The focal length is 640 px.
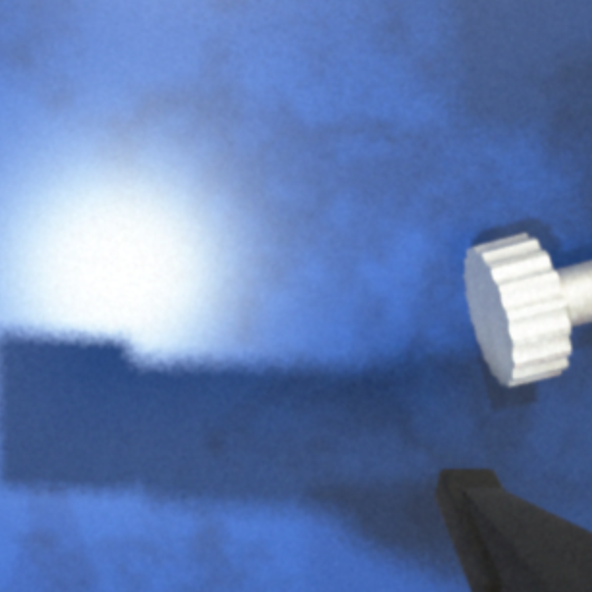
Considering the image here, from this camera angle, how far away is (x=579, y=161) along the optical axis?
0.466 feet

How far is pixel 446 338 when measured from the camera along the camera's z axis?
0.148 m

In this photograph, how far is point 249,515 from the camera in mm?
154

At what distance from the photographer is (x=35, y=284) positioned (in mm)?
144

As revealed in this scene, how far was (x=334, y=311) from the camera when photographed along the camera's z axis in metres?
0.146

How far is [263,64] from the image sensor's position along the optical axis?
0.137 metres

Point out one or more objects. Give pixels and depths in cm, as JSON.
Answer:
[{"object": "bolt", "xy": [535, 305], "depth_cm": 11.8}]

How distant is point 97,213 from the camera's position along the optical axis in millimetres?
142

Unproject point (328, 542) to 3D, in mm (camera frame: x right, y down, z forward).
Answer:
(8, 62, 156)

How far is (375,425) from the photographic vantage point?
5.94 inches

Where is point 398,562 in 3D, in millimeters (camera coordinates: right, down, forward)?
(25, 67, 157)
